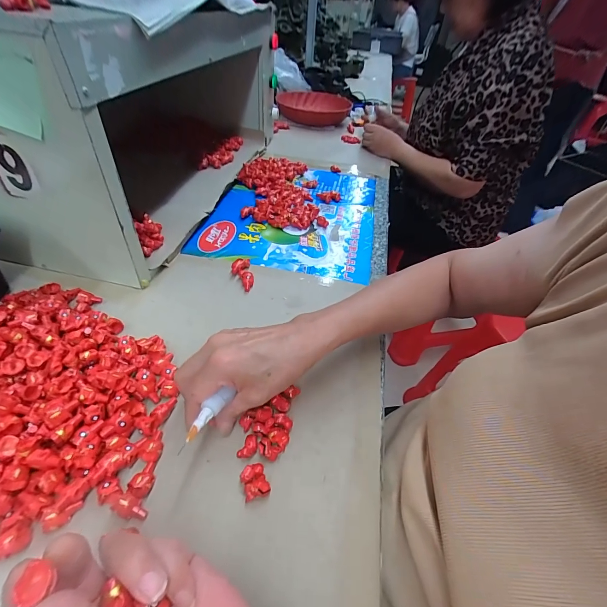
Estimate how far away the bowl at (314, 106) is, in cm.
105.9
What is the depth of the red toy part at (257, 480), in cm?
27.2
